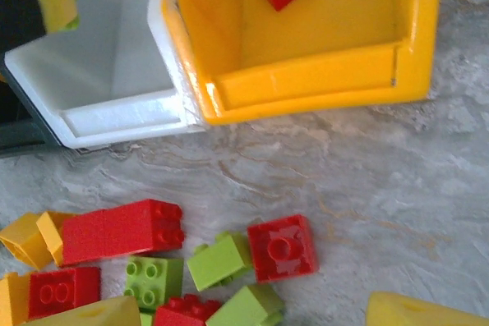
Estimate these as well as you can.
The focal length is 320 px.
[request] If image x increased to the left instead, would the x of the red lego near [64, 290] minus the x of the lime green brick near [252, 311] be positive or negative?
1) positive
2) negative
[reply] 1)
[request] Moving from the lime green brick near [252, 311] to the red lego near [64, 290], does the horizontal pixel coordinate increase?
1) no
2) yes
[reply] 1)
